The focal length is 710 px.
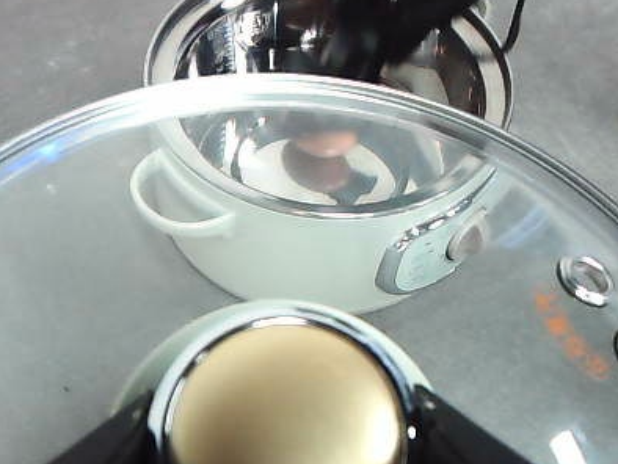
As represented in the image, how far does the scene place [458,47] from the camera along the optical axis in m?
0.511

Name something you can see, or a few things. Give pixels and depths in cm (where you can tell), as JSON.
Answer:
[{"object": "pot", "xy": [305, 262], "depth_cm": 42.6}, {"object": "egg", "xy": [323, 151]}, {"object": "glass lid", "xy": [7, 298]}]

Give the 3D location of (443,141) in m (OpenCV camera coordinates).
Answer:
(0.040, -0.027, 0.214)

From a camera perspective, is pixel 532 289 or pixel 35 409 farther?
pixel 532 289

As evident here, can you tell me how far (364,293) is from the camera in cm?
45.7

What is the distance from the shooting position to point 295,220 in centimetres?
39.6

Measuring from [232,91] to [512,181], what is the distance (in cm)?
8.4

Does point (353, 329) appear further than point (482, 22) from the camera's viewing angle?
No

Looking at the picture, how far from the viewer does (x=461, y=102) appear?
1.681 feet

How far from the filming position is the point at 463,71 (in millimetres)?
510

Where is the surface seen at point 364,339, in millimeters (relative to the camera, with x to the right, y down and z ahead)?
(9, 17, 113)

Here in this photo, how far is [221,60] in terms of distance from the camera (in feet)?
1.723

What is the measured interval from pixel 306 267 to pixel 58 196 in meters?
0.242

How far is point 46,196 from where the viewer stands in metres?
0.560

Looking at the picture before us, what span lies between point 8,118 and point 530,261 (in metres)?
0.446

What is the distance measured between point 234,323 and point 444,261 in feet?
1.177

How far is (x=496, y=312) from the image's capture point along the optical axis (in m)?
0.520

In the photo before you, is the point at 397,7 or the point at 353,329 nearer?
the point at 353,329
